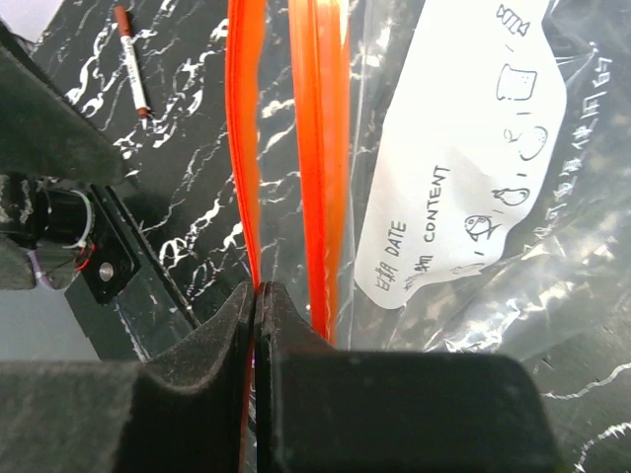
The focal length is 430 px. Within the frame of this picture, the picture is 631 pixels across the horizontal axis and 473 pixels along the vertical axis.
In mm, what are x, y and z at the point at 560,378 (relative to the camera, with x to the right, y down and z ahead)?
(155, 90, 282)

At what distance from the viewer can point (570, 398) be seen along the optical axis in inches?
10.96

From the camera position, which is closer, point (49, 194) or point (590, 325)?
point (590, 325)

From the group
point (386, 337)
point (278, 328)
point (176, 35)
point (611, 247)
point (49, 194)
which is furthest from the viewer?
point (176, 35)

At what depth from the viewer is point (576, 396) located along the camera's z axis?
0.277 m

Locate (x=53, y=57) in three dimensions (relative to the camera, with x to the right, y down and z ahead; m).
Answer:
(-0.336, -0.230, 0.522)

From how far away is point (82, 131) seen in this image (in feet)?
0.570

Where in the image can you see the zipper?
(244, 147)

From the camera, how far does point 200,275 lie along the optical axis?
0.399m

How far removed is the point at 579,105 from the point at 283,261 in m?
0.238

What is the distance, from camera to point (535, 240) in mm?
295

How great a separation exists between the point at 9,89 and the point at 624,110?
338 millimetres

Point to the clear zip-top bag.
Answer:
[464, 168]

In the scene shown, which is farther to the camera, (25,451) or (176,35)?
(176,35)

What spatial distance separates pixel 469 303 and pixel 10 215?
37.9 centimetres

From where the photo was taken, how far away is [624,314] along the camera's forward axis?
0.272 m

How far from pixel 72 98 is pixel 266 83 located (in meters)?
0.275

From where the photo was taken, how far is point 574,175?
291 mm

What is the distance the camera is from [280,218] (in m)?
0.371
